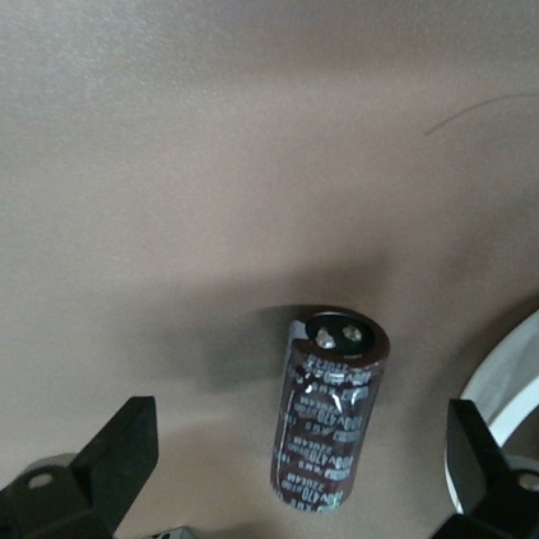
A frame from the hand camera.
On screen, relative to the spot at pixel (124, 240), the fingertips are lower.
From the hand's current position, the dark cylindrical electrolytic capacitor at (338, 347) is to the right.
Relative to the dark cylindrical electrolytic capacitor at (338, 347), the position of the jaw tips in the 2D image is lower.
